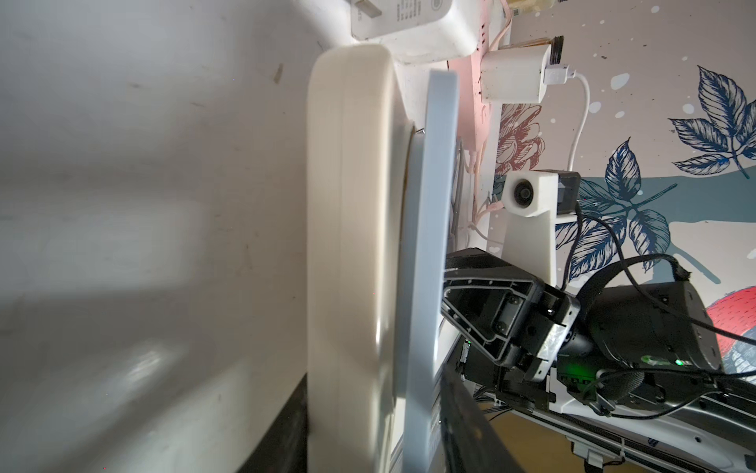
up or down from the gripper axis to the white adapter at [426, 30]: up
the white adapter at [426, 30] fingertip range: 14.7 cm
